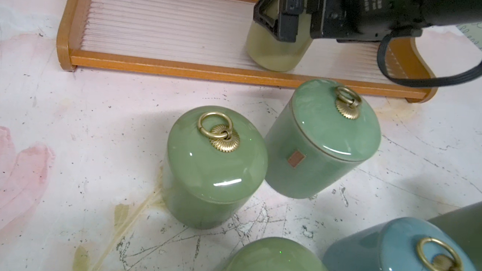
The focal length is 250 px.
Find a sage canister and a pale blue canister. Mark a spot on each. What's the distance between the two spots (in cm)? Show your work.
Sage canister: at (217, 157), depth ≈ 16.6 cm
Pale blue canister: at (400, 262), depth ≈ 15.9 cm
Gap in the image plane ≈ 13.2 cm
Depth gap = 16.6 − 15.9 = 0.7 cm
Straight-line distance = √(gap in the image plane² + depth gap²) = √(13.2² + 0.7²) = 13.2 cm
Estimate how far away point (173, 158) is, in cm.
16.9
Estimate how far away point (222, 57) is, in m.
0.325
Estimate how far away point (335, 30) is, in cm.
21.3
